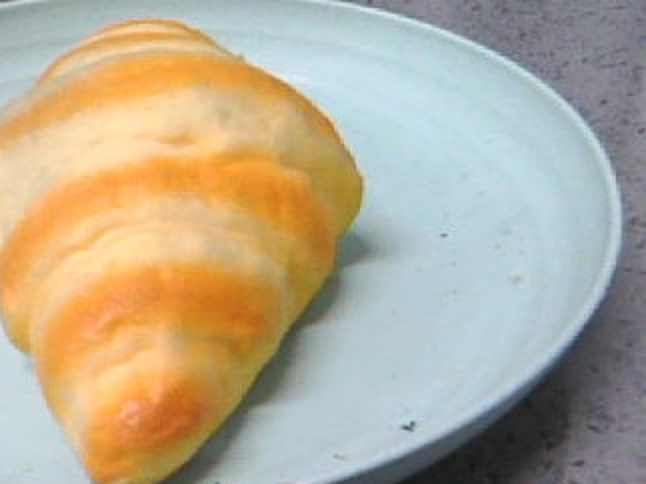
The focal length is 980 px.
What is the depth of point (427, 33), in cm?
27.1
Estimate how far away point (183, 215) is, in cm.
18.0
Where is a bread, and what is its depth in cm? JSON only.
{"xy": [155, 241], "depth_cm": 17.6}
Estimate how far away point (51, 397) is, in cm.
17.7
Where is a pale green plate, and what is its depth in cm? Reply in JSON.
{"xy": [505, 241], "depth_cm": 22.8}
